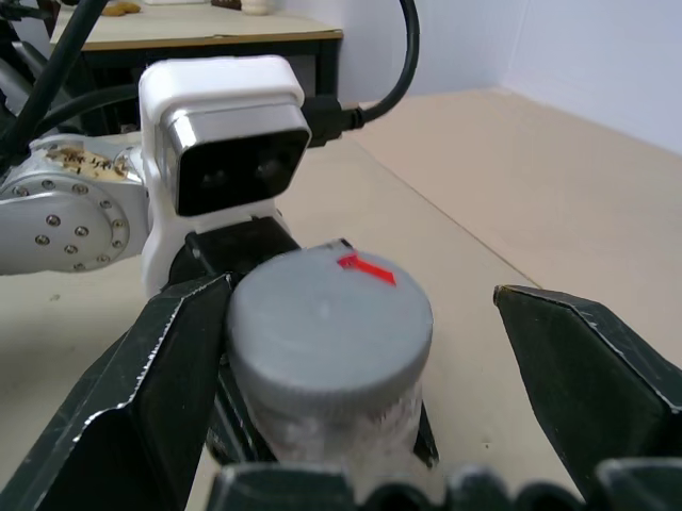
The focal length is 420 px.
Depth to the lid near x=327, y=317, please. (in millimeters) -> ~89 millimeters.
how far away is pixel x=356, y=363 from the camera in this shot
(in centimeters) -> ~8.2 centimeters.
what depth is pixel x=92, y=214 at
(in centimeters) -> ~17.7 centimeters.
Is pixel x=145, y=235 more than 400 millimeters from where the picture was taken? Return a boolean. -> False
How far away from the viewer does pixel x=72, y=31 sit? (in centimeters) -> ~11.9 centimeters.
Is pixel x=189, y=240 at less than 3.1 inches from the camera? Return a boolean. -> False
